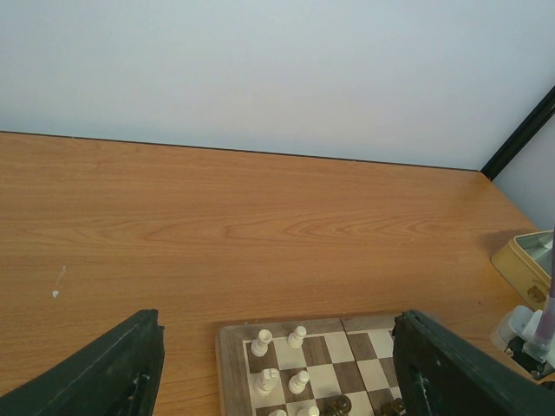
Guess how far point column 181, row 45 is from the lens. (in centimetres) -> 50.7 centimetres
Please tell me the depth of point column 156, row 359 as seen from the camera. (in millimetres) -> 91 millimetres
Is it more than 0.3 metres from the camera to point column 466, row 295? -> yes
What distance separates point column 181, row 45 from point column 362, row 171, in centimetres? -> 40.9 centimetres
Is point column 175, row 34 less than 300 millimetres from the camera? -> no
